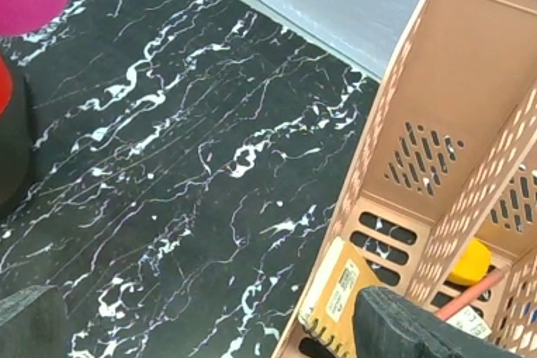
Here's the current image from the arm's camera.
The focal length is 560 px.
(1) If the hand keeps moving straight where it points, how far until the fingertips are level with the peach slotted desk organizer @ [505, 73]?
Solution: Roughly 21.6 centimeters.
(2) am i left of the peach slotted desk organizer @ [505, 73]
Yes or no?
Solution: Yes.
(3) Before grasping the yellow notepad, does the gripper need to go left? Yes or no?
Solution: No.
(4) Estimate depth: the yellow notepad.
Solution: Roughly 42.6 centimeters.
